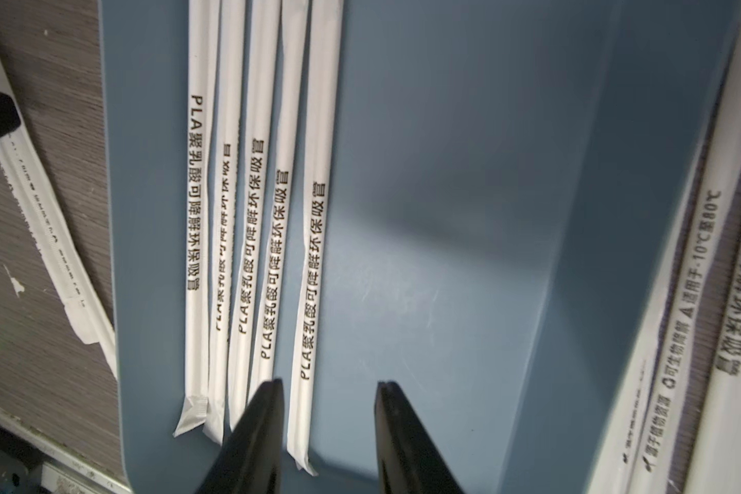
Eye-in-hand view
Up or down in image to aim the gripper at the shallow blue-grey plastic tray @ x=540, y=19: up
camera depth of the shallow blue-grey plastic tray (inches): 5
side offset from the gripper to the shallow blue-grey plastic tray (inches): right by 3
